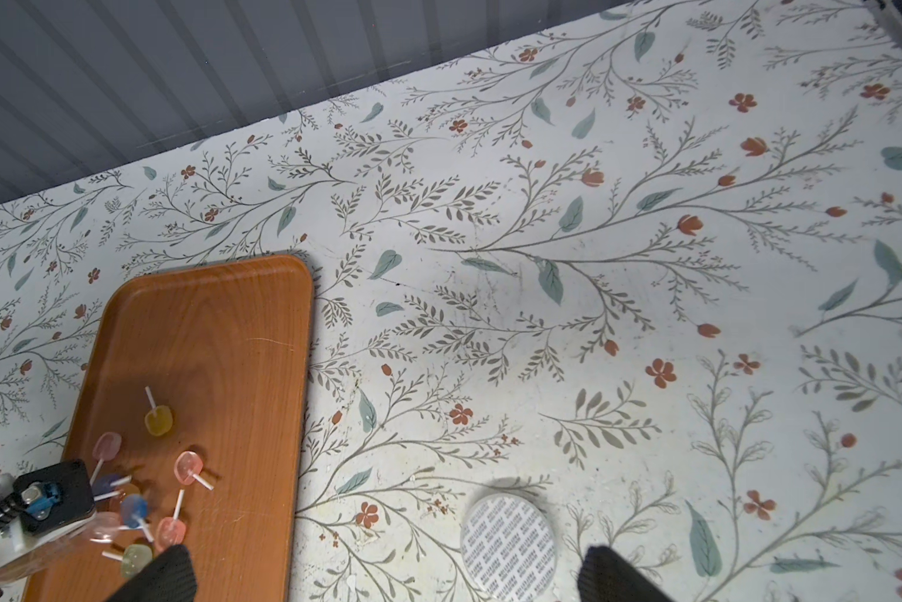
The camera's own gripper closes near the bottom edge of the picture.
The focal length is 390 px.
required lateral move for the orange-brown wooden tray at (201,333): left
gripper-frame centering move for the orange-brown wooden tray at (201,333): left by 172 mm; down by 59 mm
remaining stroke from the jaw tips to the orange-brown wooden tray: 253 mm
